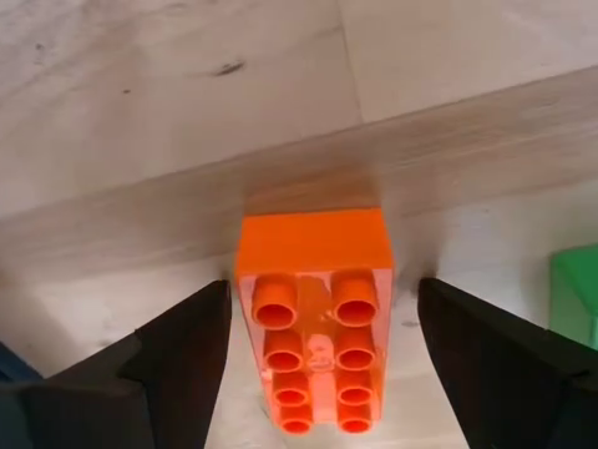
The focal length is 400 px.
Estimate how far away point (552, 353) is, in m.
0.063
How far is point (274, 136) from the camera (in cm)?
8.1
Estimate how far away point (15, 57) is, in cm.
7.2
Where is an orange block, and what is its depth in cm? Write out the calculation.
Pixel: (313, 270)
Edges: (249, 327), (389, 319)
Apparent size = √((389 − 249)² + (327 − 319)²) = 140 px
Real size ≈ 3.0 cm
Depth = focal length × real size / apparent size = 400 × 3.0 / 140 = 8.6 cm
